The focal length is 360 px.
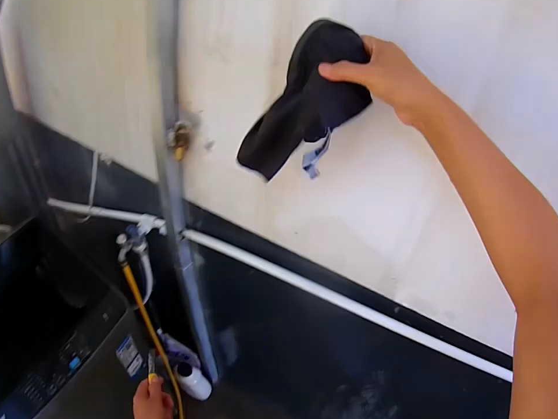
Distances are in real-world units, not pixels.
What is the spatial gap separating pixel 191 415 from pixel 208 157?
1982mm

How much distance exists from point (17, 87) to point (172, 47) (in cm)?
90.2

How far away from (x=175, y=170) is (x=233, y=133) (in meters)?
0.195

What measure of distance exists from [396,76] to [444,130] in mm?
71

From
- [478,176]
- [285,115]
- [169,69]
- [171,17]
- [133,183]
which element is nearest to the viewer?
[478,176]

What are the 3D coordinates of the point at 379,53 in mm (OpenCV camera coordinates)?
(104, -169, 348)

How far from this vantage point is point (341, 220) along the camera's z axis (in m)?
0.615

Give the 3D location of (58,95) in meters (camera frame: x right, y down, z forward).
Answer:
(-0.697, -0.368, 0.927)

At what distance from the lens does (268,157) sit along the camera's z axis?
0.480 metres

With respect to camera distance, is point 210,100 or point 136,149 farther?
point 136,149

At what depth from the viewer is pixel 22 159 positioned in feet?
3.318

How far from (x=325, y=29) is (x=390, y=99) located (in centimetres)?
11.2

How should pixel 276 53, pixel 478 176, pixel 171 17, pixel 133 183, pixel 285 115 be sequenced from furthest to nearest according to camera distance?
pixel 133 183, pixel 171 17, pixel 276 53, pixel 285 115, pixel 478 176

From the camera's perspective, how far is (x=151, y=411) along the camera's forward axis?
0.479 meters

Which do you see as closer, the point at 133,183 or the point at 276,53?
the point at 276,53

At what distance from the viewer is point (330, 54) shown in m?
0.362

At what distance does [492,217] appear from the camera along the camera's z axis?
0.303 m

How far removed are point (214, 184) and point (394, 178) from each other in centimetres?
38.5

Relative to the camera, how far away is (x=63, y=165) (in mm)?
1104

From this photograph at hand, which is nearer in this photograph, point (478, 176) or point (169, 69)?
point (478, 176)

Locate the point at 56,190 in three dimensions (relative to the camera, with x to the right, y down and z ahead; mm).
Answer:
(-885, -91, 1217)

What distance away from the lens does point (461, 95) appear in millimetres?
395

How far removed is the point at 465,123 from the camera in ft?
0.977
